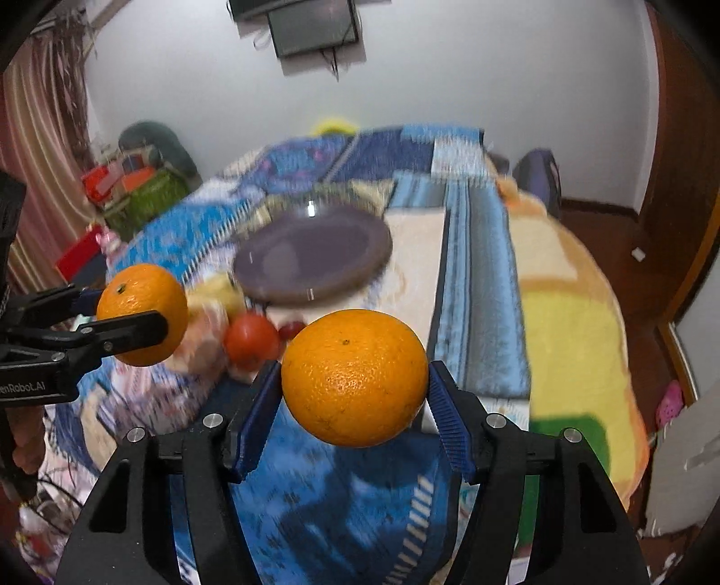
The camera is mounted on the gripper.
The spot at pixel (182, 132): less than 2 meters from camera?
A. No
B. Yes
B
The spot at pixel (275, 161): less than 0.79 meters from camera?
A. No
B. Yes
B
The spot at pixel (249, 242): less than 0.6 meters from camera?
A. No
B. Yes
B
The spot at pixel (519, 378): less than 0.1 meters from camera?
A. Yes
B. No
B
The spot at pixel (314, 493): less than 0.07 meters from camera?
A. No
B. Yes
A
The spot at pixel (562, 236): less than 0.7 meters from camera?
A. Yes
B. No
A
